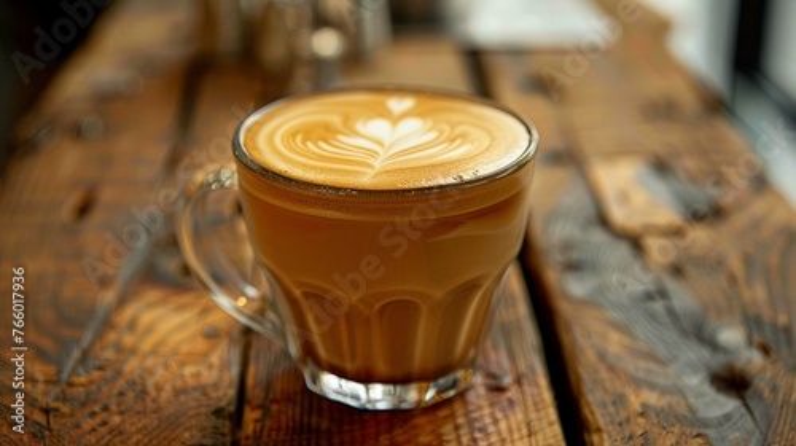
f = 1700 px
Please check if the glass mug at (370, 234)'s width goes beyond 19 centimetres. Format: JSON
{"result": false}

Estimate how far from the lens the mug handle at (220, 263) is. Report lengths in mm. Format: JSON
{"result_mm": 610}

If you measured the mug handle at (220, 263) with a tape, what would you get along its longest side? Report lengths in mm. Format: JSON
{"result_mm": 63}

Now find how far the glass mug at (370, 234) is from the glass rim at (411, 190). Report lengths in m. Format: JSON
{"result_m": 0.018}

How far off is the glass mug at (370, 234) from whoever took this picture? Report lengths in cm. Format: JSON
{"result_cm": 48.8}

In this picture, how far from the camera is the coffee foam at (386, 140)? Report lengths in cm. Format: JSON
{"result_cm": 52.9}

